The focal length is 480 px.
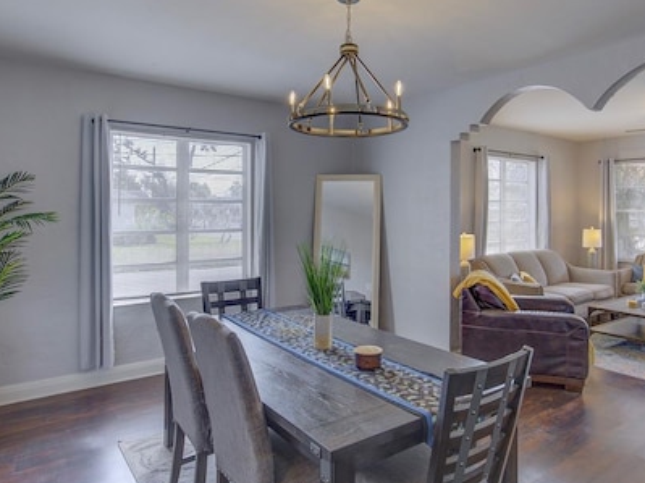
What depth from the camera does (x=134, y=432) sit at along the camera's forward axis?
3274 mm

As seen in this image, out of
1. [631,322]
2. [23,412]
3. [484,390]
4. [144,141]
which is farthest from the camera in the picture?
[631,322]

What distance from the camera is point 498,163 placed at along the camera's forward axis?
6570mm

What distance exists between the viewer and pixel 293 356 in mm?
2404

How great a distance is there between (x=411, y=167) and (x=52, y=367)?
3.51m

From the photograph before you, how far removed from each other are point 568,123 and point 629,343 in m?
2.85

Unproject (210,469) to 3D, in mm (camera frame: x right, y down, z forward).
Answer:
(-605, 1252, 2798)

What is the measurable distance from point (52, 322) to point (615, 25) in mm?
4463

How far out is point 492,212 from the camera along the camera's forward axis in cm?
654

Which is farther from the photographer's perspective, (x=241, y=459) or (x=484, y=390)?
(x=241, y=459)

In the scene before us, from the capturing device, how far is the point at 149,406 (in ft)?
12.1

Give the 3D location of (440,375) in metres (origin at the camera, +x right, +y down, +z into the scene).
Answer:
(0.52, 0.58, 2.07)

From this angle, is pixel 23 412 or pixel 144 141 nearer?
pixel 23 412

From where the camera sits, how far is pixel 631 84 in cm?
406

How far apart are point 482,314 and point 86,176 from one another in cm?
343

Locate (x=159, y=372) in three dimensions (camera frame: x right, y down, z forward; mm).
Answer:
(-1405, 1125, 4373)

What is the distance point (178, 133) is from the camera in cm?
435

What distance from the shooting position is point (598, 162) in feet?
23.4

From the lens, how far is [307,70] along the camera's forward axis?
3.71 m

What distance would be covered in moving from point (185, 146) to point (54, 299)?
1650mm

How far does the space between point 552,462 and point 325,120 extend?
139 inches

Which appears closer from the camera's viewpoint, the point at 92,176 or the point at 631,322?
the point at 92,176

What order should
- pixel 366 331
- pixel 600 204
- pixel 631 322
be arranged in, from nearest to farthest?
pixel 366 331 → pixel 631 322 → pixel 600 204
